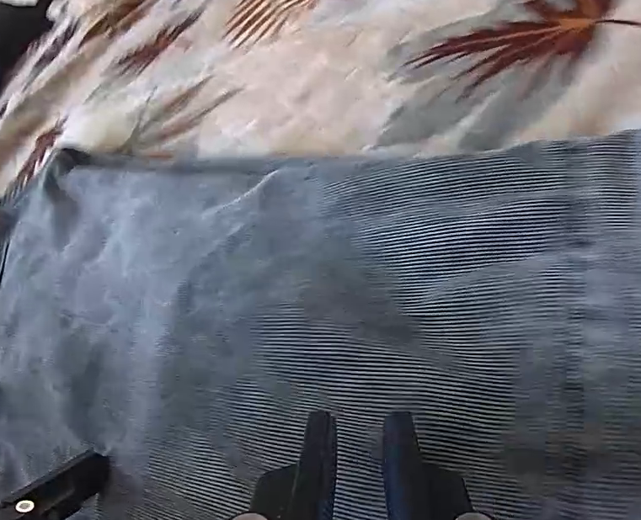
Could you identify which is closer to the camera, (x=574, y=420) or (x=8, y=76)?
(x=574, y=420)

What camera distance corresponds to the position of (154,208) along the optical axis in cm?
26.1

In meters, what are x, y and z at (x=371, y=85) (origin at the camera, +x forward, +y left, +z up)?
(0.253, -0.025, 0.089)

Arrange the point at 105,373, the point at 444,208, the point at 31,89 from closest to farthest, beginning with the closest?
the point at 444,208 → the point at 105,373 → the point at 31,89

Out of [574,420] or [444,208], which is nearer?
[574,420]

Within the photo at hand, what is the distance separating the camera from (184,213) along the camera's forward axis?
0.806ft

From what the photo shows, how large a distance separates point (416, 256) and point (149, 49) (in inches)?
16.65

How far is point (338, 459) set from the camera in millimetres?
136

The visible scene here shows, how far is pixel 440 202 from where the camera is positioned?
0.573 feet

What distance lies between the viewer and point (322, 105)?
0.27 metres

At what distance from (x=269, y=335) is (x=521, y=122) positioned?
0.13m

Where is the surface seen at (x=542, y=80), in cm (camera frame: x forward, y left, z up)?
(19.7, -9.3, 7.8)

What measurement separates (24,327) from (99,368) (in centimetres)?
8.5

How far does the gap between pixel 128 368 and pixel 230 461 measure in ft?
0.23

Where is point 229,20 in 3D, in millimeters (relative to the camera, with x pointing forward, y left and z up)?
(409, 80, 207)

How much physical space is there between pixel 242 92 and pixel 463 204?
0.20m

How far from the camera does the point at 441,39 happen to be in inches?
9.80

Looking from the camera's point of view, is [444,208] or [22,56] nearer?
[444,208]

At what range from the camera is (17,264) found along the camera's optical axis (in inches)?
11.98

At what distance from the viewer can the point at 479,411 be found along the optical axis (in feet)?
0.41

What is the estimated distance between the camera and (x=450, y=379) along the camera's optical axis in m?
0.13

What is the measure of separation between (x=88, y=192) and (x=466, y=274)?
0.25 m

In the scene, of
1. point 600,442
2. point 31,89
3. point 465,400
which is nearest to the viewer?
point 600,442
